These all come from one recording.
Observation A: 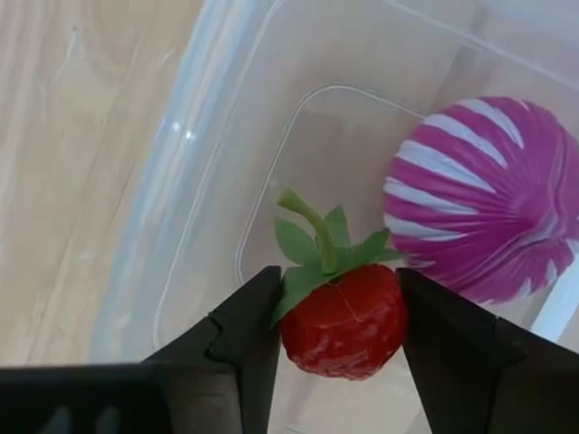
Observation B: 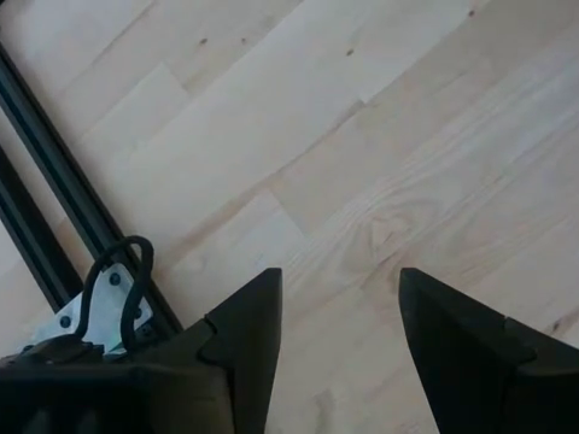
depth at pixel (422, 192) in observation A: 10.1 centimetres.
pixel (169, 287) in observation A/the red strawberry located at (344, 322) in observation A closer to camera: The red strawberry located at (344, 322) in observation A.
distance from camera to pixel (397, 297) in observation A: 8.8 centimetres.
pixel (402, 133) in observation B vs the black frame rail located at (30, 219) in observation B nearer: Pixel (402, 133) in observation B.
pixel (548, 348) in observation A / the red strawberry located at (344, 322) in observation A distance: 3.8 centimetres.
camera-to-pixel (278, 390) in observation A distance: 14.3 centimetres.
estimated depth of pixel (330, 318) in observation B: 26.9 centimetres.
